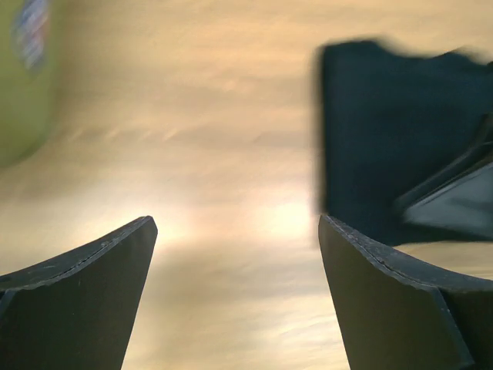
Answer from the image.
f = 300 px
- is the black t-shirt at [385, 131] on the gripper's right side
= Yes.
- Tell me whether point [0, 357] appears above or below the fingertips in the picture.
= Below.
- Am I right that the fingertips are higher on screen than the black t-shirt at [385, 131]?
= No.
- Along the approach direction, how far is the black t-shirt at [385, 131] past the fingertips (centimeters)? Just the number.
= 20.4
